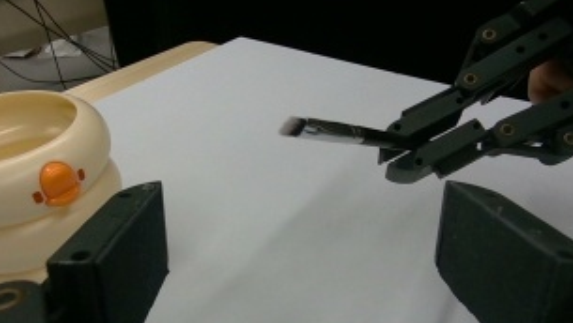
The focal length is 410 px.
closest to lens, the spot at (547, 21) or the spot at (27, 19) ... the spot at (547, 21)
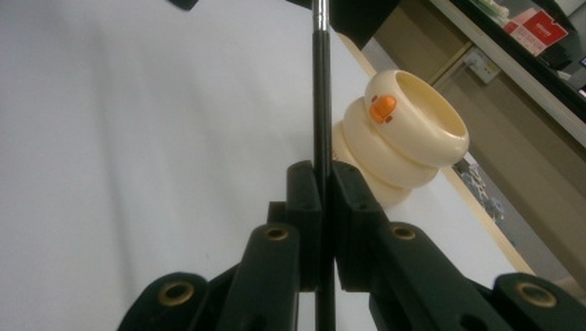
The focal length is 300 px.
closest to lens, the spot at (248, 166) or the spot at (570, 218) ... the spot at (248, 166)
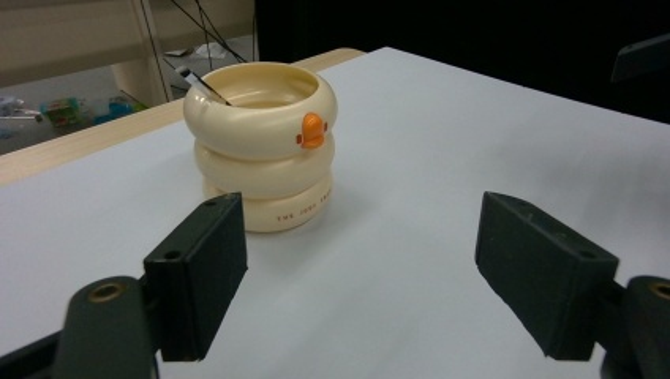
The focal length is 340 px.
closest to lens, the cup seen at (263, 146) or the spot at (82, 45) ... the cup seen at (263, 146)
